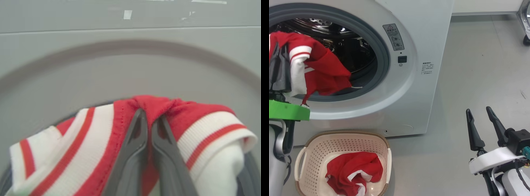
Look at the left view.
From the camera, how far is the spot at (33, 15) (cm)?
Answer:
16.1 cm
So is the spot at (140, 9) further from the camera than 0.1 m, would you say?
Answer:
yes
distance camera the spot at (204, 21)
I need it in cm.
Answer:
17.4 cm
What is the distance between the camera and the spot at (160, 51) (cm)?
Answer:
17.5 cm
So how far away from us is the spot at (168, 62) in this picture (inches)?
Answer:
7.0 in
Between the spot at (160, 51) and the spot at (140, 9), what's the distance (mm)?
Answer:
41 mm
